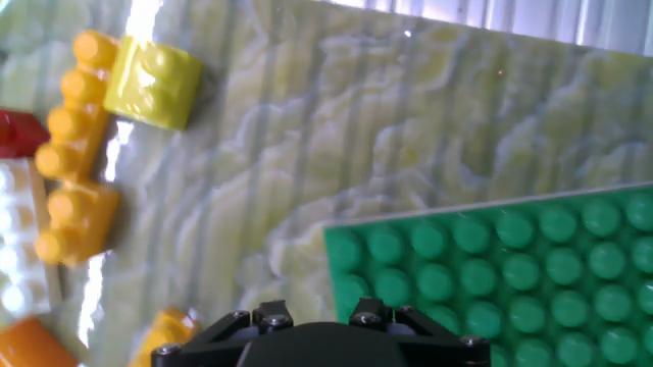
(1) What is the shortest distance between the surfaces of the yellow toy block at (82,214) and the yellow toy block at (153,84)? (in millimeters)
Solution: 60 millimetres
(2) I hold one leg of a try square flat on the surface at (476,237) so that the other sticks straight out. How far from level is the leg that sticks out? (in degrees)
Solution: 82 deg
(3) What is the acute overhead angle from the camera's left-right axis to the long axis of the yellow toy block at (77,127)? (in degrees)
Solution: 71 deg
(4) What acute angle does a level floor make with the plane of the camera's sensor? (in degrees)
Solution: 3 deg
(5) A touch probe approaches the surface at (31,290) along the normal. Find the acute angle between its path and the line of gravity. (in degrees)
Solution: 43 deg
